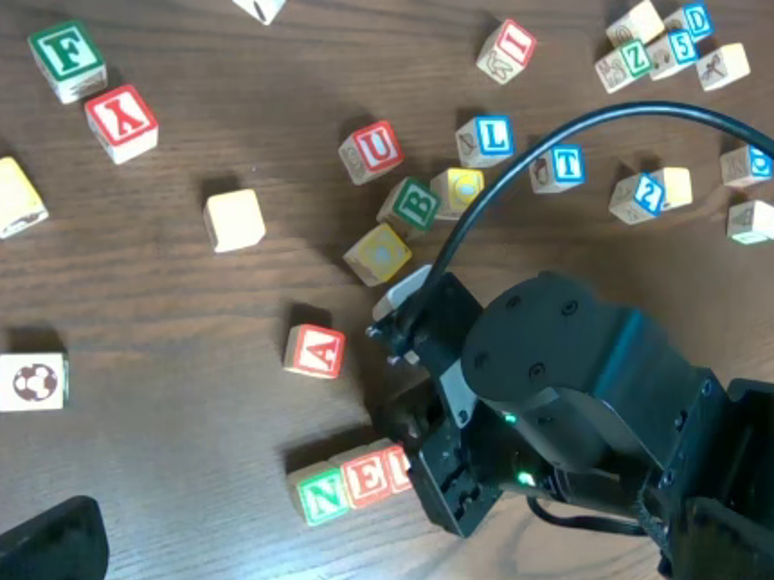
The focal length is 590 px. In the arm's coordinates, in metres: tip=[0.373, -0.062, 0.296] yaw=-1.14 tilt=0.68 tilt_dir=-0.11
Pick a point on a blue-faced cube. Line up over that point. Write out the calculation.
Blue-faced cube: pixel (557, 172)
Going straight down, the gripper lands at: (199, 428)
Offset right in the picture ≈ 0.258 m
Offset up in the picture ≈ 0.197 m
Picture right, in the arm's axes = (cos(yaw), sin(yaw)) = (cos(-1.14), sin(-1.14)) = (0.418, -0.909)
Picture up, in the arm's axes = (-sin(yaw), cos(yaw)) = (0.909, 0.418)
Move = offset right · picture right + offset up · picture up = 0.258 · (0.418, -0.909) + 0.197 · (0.909, 0.418) = (0.287, -0.152) m
New position = tip + move = (0.373, -0.062) + (0.287, -0.152) = (0.660, -0.214) m
Length of the move = √(0.287² + (-0.152)²) = 0.325 m
Lined up to begin with (within 0.02 m)? 0.325 ≥ 0.02, so no
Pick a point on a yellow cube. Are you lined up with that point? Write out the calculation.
Yellow cube: pixel (377, 254)
Going straight down, the gripper lands at: (199, 428)
Offset right in the picture ≈ 0.108 m
Offset up in the picture ≈ 0.117 m
Picture right, in the arm's axes = (cos(yaw), sin(yaw)) = (cos(-1.14), sin(-1.14)) = (0.418, -0.909)
Picture up, in the arm's axes = (-sin(yaw), cos(yaw)) = (0.909, 0.418)
Move = offset right · picture right + offset up · picture up = 0.108 · (0.418, -0.909) + 0.117 · (0.909, 0.418) = (0.151, -0.049) m
New position = tip + move = (0.373, -0.062) + (0.151, -0.049) = (0.524, -0.111) m
Length of the move = √(0.151² + (-0.049)²) = 0.159 m
Lined up (within 0.02 m)? 0.159 ≥ 0.02, so no
